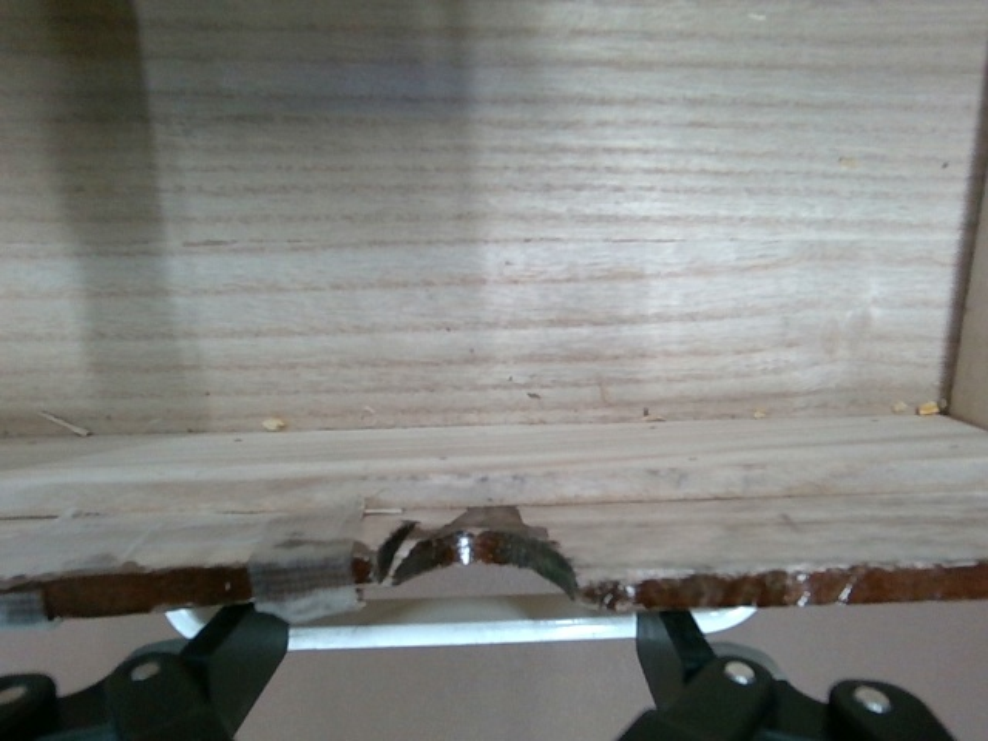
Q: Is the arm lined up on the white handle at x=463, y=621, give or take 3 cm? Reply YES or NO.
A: YES
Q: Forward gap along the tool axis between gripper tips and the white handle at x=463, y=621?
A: about 2.0 cm
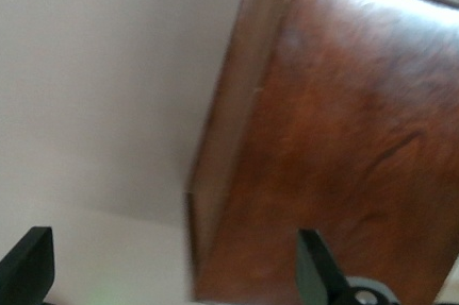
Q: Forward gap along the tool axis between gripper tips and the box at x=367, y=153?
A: about 21.4 cm
